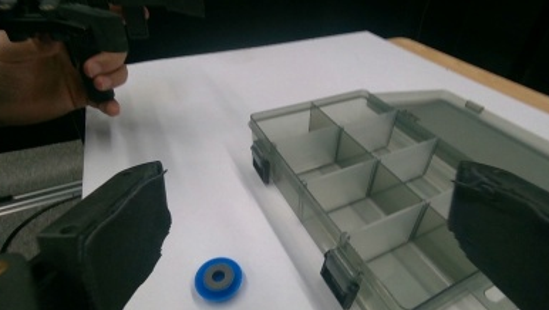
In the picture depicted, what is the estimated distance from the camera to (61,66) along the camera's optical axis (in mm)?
297

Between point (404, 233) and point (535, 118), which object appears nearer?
point (404, 233)

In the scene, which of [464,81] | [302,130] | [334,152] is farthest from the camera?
[464,81]

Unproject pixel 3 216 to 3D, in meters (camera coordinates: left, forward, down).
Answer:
(0.963, 1.109, 0.220)

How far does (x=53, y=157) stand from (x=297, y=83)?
1357 millimetres

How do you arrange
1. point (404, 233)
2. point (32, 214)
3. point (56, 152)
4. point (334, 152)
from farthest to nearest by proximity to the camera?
point (56, 152) > point (32, 214) > point (334, 152) > point (404, 233)

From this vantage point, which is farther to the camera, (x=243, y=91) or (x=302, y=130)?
(x=243, y=91)

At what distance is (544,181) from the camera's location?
267 millimetres

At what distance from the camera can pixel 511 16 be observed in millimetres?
1177

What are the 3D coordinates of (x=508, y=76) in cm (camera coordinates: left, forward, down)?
(-99.3, 128.3, -33.5)

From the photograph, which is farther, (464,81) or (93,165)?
(464,81)

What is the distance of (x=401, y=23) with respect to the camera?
1287mm

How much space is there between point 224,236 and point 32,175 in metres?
1.398

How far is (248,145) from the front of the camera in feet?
1.026

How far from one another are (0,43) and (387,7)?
1251 mm

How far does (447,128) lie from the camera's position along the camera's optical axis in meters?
0.328

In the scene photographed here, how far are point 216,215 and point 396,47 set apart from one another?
47.6cm

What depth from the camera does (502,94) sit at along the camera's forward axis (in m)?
0.408

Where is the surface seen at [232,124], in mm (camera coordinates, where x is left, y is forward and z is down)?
(46, 343, -34)

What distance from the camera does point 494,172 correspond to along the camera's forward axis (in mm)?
77

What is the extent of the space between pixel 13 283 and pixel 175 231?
0.187m

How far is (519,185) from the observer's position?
7.1 cm

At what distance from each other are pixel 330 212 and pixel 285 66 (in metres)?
0.295
